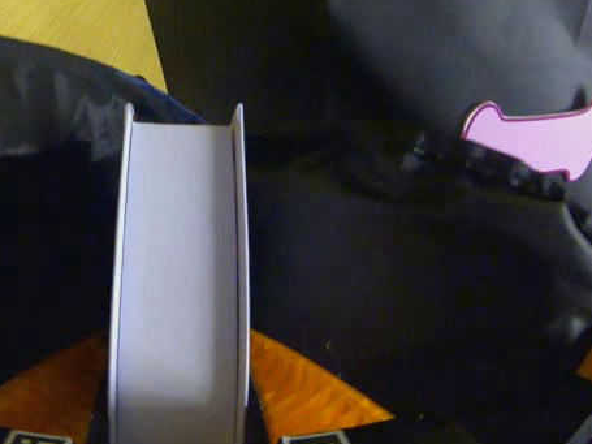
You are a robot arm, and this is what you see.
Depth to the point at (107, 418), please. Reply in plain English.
Estimated at 3.7 inches.

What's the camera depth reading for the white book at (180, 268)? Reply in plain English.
That's 4.5 inches.

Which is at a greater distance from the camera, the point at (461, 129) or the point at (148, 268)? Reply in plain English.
Probably the point at (461, 129).

